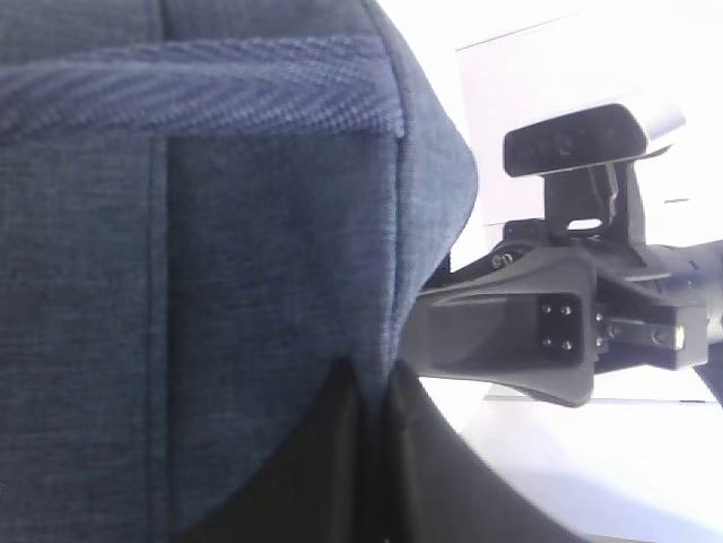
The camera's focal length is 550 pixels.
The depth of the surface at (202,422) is 108mm.
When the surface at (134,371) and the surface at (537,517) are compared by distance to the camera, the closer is the surface at (537,517).
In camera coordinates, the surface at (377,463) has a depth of 99mm.
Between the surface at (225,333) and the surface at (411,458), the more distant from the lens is the surface at (225,333).
